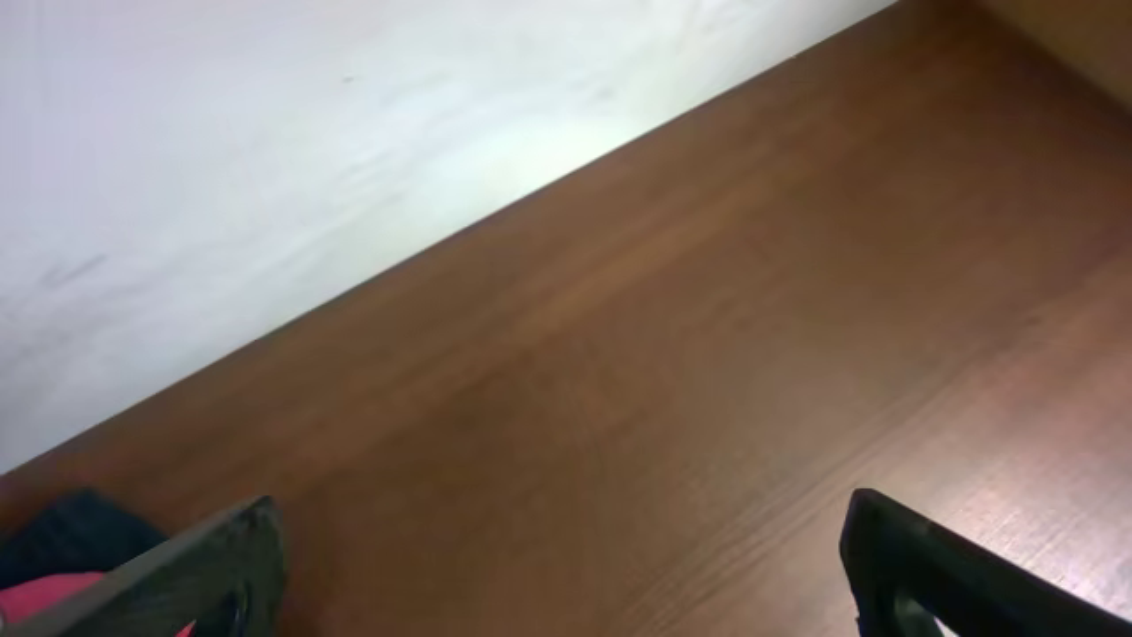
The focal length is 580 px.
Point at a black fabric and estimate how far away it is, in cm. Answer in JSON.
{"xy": [84, 537], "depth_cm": 41.5}
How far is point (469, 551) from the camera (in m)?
0.467
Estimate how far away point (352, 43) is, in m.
0.364
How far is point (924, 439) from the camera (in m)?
0.533
